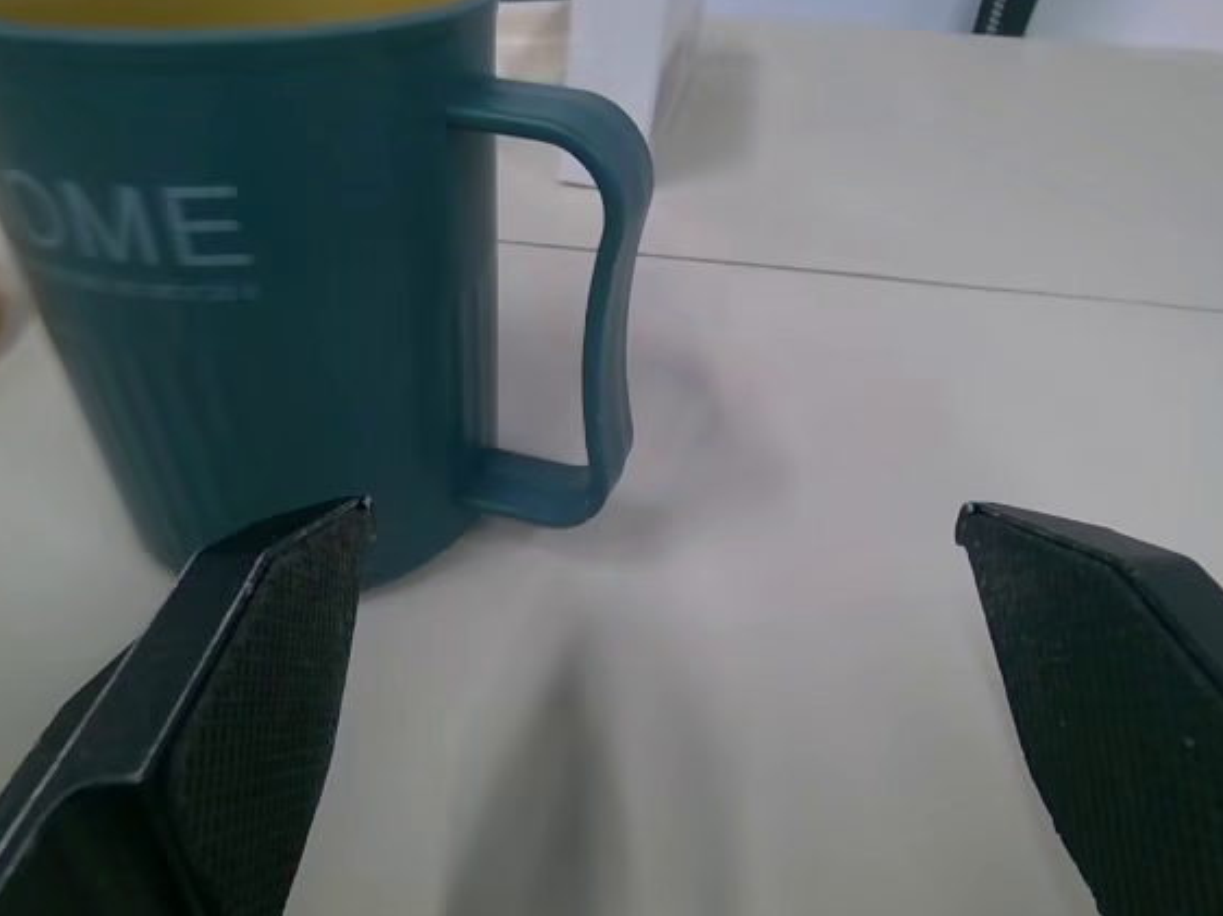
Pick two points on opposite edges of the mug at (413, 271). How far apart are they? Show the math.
Physical size: about 9.2 cm
Opposite edges: (25, 271), (632, 271)
Size in the image = 632 - 25 = 607 px
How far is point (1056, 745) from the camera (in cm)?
7.9
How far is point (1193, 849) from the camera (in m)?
0.06
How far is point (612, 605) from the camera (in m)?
0.16
